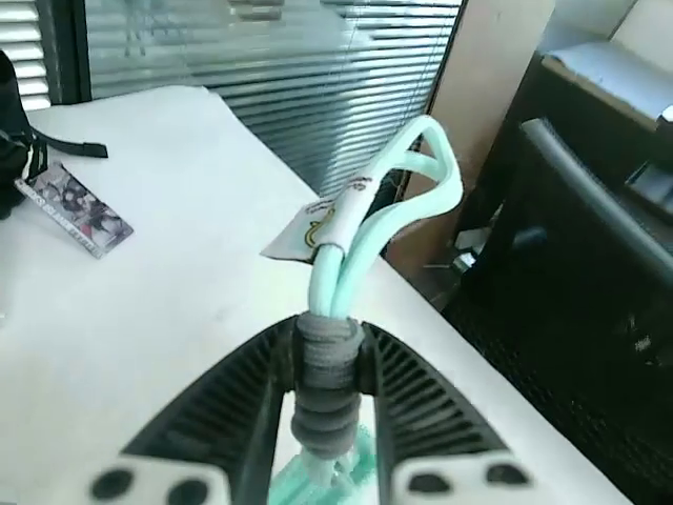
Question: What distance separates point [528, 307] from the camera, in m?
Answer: 0.634 m

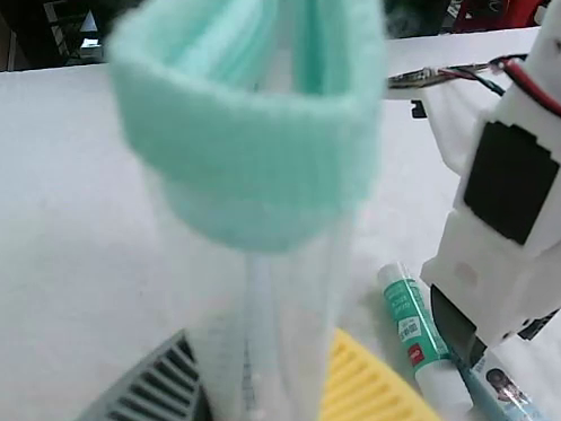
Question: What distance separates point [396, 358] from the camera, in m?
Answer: 0.257 m

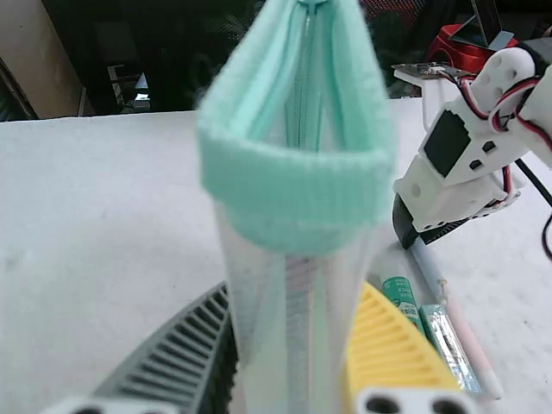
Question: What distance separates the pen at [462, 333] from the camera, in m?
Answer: 0.260 m

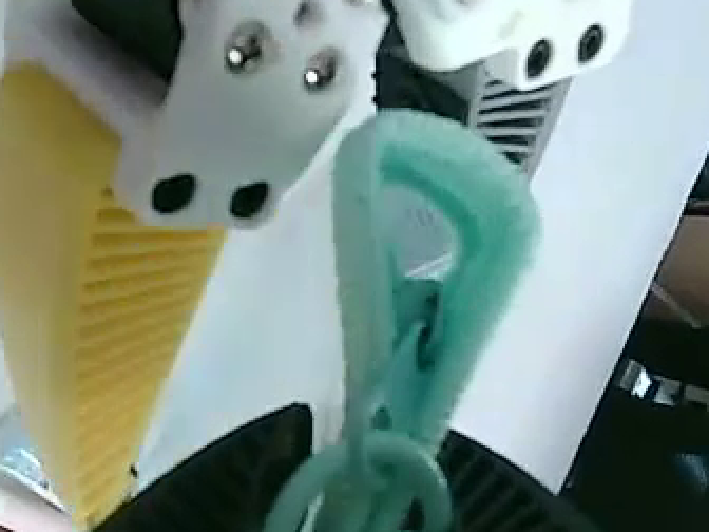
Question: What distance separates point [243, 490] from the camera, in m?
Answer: 0.116 m

